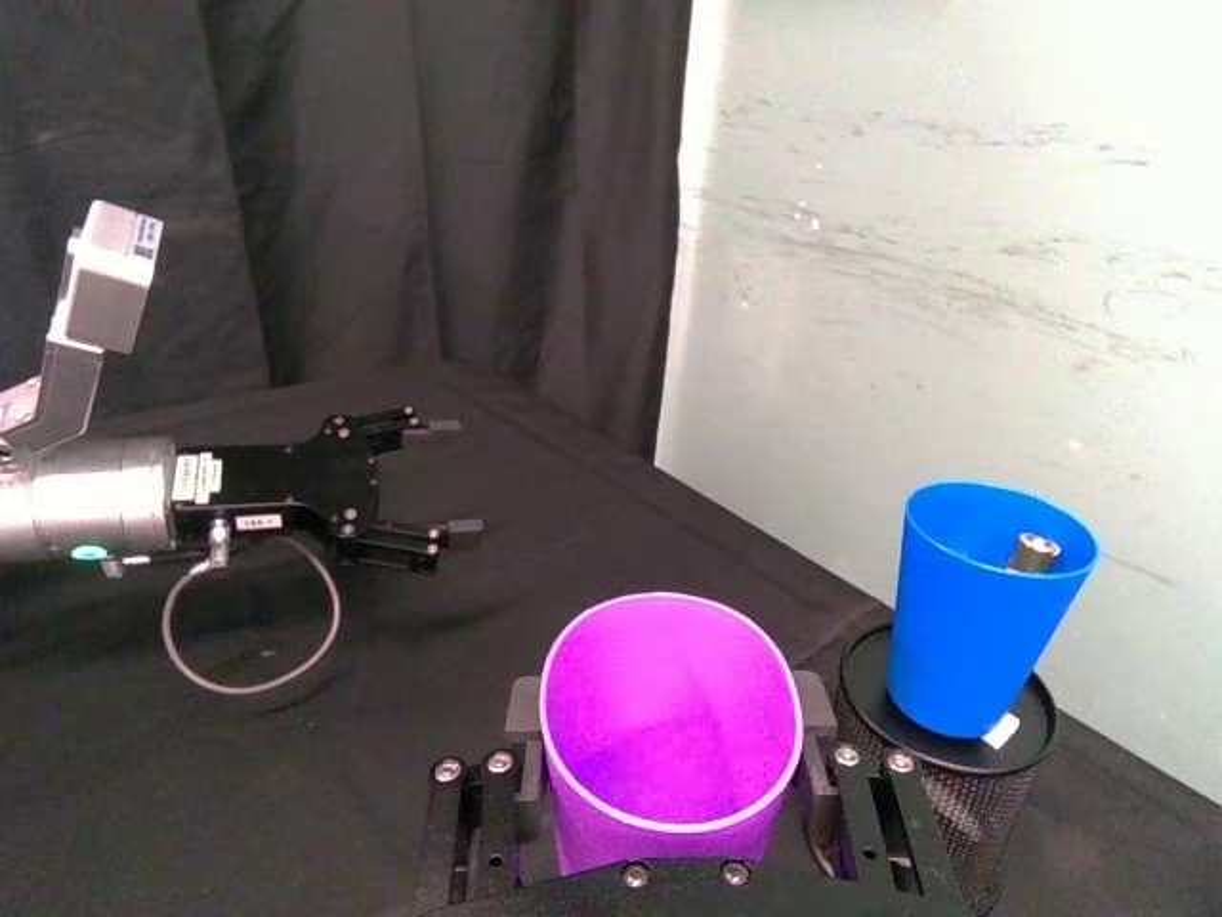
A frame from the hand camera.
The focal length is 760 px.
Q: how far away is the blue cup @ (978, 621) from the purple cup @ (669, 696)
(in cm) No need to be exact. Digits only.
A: 13
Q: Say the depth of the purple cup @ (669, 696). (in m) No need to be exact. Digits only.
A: 0.17
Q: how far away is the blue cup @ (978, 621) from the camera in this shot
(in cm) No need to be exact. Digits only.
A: 25
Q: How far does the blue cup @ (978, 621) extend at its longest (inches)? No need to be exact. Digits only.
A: 4
